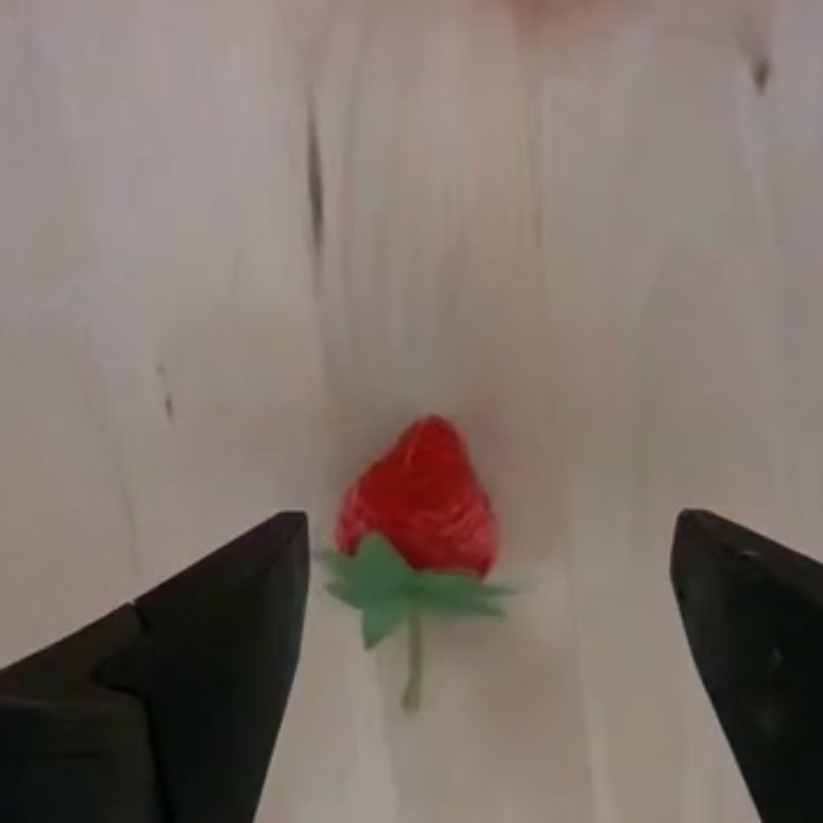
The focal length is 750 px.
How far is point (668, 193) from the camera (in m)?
0.143
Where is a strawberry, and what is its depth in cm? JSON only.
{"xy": [413, 555], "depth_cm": 14.0}
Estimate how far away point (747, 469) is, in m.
0.154
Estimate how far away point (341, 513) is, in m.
0.150
